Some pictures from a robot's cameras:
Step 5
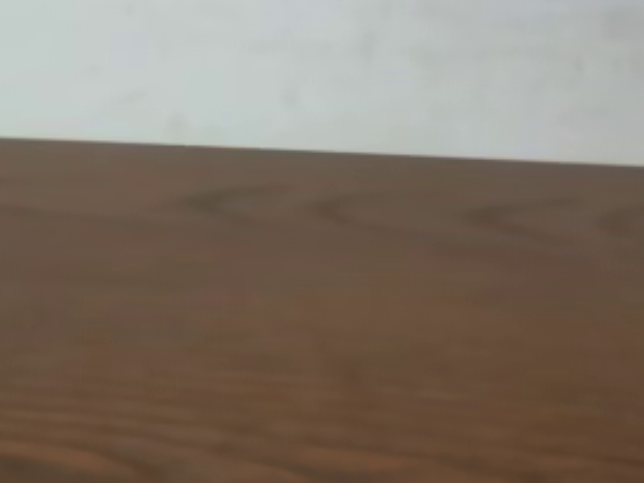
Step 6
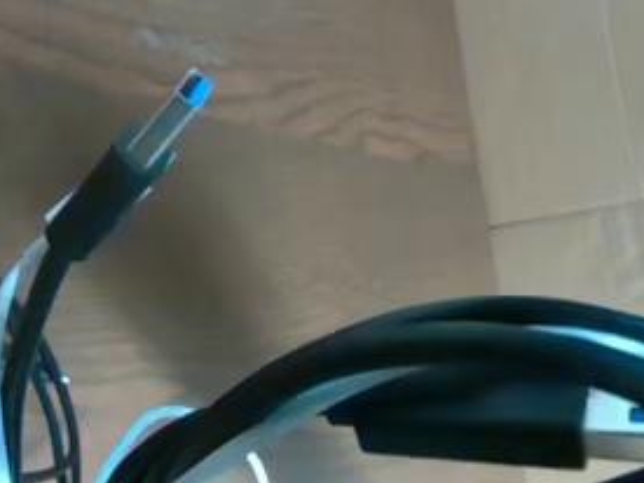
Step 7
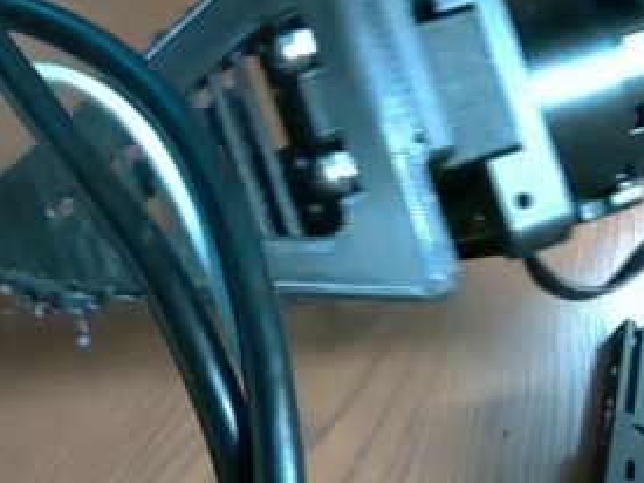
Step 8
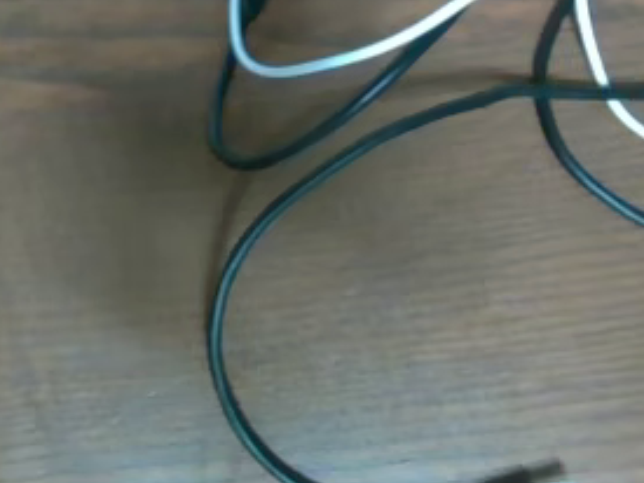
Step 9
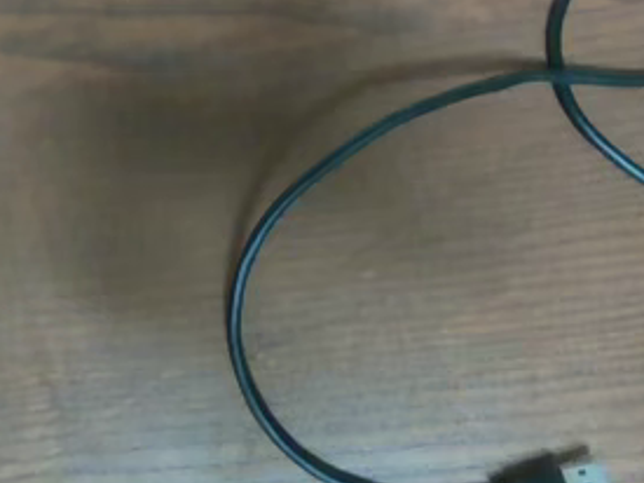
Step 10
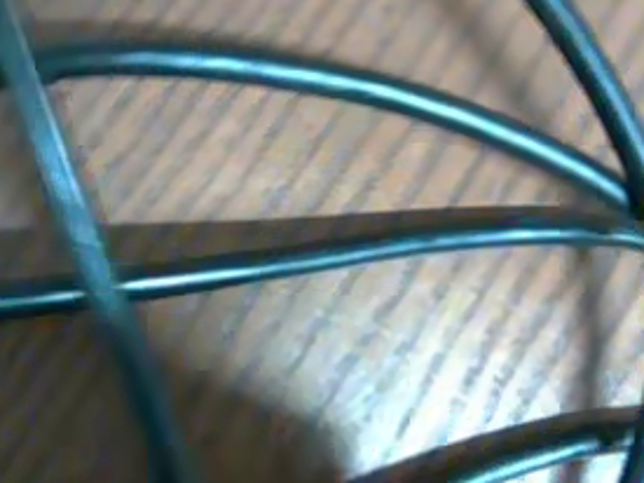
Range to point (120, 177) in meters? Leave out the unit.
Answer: 0.103
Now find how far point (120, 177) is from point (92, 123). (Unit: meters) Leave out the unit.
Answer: 0.008
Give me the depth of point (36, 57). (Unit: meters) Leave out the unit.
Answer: 0.101
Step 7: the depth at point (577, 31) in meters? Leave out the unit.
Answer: 0.165
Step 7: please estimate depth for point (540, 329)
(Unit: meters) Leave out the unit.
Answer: 0.582
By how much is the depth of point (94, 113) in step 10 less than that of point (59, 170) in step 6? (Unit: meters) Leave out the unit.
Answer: 0.303
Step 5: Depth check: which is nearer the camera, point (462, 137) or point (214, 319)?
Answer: point (214, 319)
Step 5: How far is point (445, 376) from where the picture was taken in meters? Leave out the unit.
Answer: 0.390
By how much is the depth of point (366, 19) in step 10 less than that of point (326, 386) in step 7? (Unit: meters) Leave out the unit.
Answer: 0.369
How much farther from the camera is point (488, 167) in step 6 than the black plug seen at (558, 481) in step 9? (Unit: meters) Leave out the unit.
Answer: 0.672
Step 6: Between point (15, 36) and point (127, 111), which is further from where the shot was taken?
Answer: point (127, 111)
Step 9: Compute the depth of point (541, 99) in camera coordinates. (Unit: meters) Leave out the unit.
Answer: 0.275
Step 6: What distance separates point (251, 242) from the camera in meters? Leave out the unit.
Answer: 0.535
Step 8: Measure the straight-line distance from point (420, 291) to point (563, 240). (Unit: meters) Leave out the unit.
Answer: 0.054
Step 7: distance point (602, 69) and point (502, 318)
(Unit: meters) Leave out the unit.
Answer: 0.431
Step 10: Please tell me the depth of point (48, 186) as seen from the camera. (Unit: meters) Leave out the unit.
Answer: 0.100
